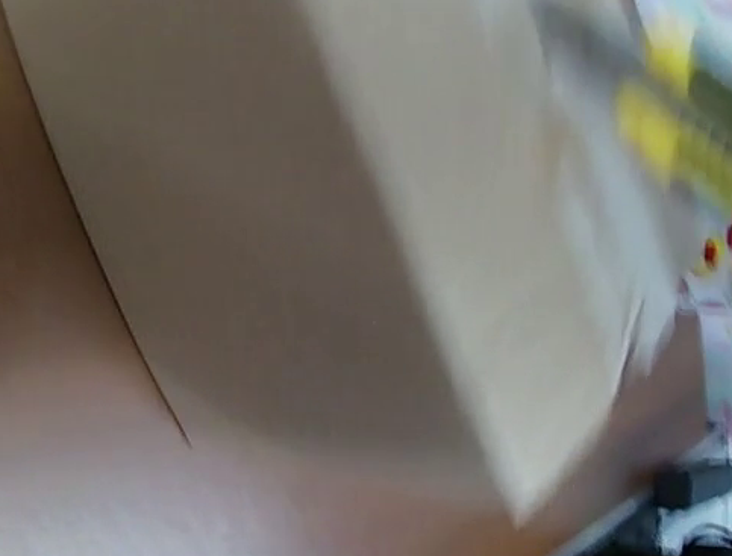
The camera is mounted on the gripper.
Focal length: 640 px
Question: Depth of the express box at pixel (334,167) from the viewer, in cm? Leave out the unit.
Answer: 12.0

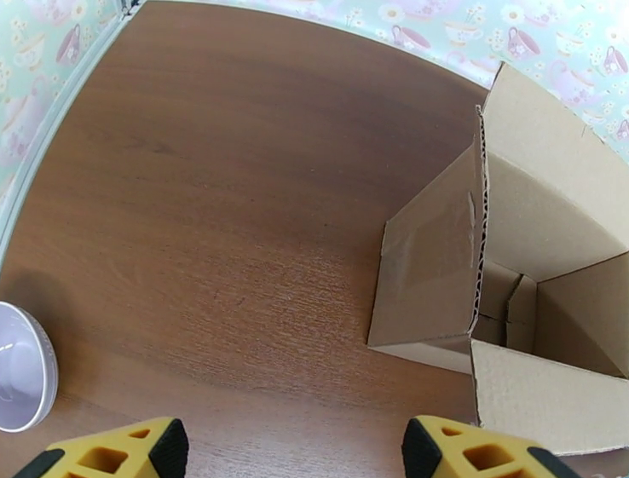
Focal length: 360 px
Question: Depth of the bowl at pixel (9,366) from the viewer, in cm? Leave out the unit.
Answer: 23.0

